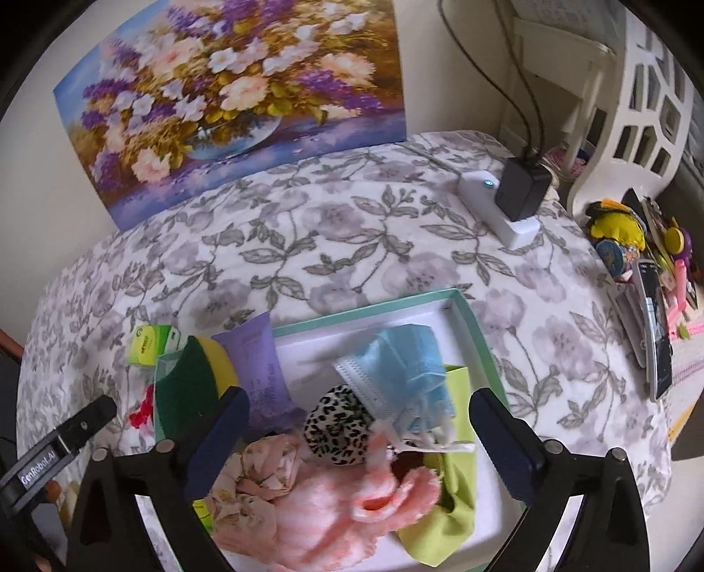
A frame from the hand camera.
<question>What is the depth value of the purple pack near (264,370)? (in meters)</question>
<answer>The purple pack near (264,370) sits about 0.194 m away.</answer>
<question>What is the distance between the camera and the blue face mask near (405,370)? (in meters)</question>
<answer>That's 0.154 m.</answer>
<question>For this image, determine the depth of the green-yellow sponge near (194,383). (in meters)</question>
<answer>0.169 m.</answer>
<question>Camera-to-green cloth near (445,519) range? (in meters)</question>
<answer>About 0.115 m.</answer>
<question>How far back from the lens is the shallow mint-rimmed box near (467,317)? (in meters)</question>
<answer>That's 0.214 m.</answer>
